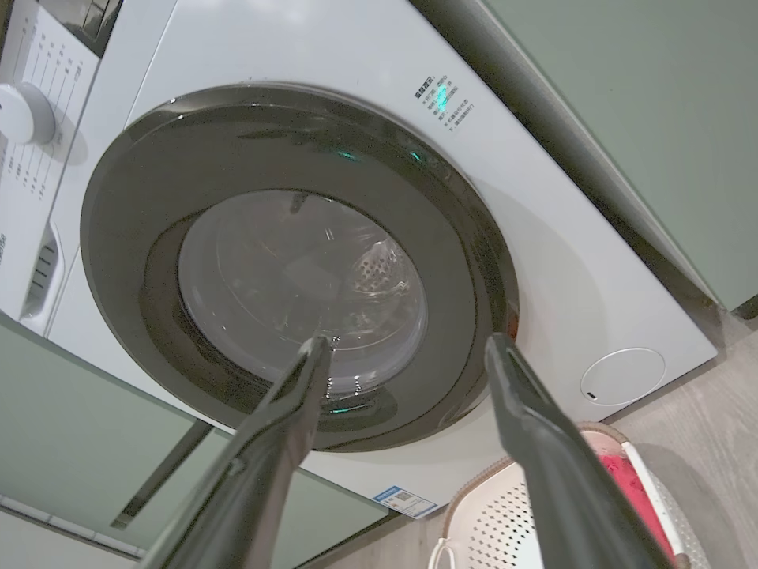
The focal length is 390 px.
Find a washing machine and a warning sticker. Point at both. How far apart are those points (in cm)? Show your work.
Washing machine: pixel (266, 182), depth ≈ 36.5 cm
Warning sticker: pixel (395, 499), depth ≈ 72.5 cm
Difference in the image plane ≈ 51.1 cm
Depth difference = 72.5 − 36.5 = 36.0 cm
Total distance = √(difference in the image plane² + depth difference²) = √(51.1² + 36.0²) = 62.5 cm
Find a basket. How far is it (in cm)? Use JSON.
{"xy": [487, 540], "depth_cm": 55.9}
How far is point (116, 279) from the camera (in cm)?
43.6
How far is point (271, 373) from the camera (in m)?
0.554
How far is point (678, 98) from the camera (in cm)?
34.2
